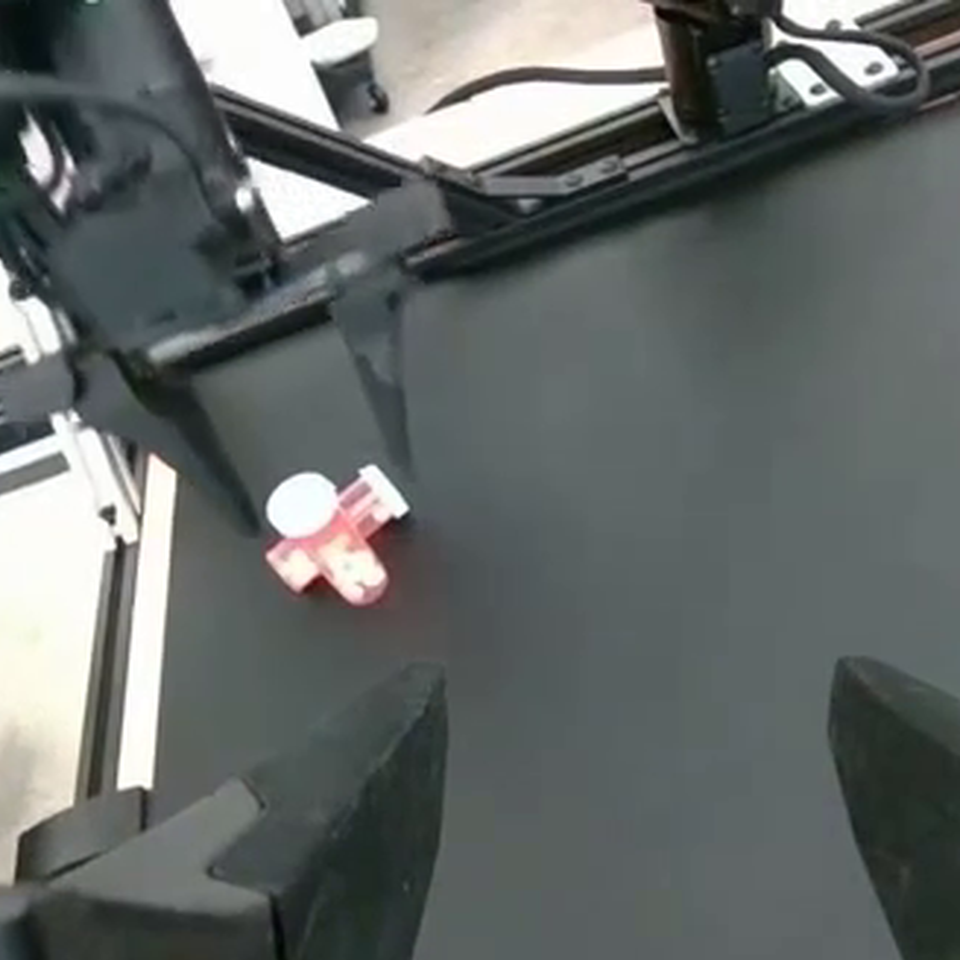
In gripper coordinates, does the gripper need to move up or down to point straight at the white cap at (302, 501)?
Down.
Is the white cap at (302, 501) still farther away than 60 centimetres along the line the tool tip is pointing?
Nope.
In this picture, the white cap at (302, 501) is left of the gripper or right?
Left.
